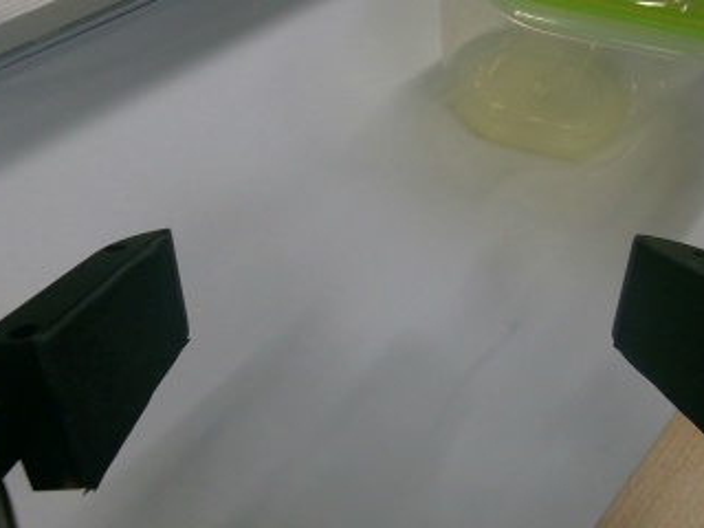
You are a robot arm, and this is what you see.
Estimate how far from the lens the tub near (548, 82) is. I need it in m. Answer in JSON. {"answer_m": 0.186}
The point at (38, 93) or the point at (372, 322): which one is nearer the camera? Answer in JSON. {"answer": "point at (372, 322)"}
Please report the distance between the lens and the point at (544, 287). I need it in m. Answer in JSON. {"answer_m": 0.142}
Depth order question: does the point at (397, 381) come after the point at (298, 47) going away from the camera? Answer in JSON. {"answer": false}
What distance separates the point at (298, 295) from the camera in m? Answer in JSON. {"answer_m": 0.138}
